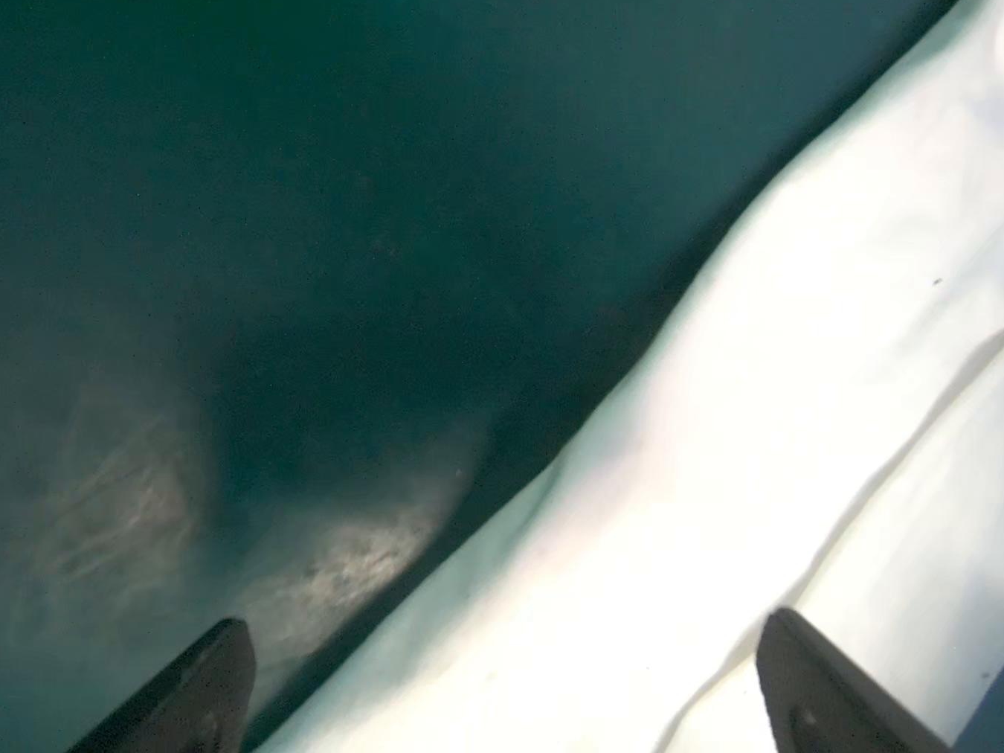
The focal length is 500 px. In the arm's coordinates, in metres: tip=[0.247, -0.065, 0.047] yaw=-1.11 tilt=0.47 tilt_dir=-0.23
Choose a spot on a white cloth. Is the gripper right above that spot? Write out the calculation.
White cloth: at (874, 441)
Going straight down, the gripper lands at: (446, 518)
Gap right in the image ≈ 0.151 m
Gap up in the image ≈ 0.005 m
Image right, in the arm's axes = (cos(yaw), sin(yaw)) = (cos(-1.11), sin(-1.11)) = (0.445, -0.896)
Image up, in the arm's axes = (-sin(yaw), cos(yaw)) = (0.896, 0.445)
Move = gap right × image right + gap up × image up = 0.151 × (0.445, -0.896) + 0.005 × (0.896, 0.445) = (0.072, -0.133) m
Target = tip + move = (0.247, -0.065) + (0.072, -0.133) = (0.319, -0.198) m
Distance to move = √(0.072² + (-0.133)²) = 0.151 m
Lined up (within 0.02 m)? 0.151 ≥ 0.02, so no
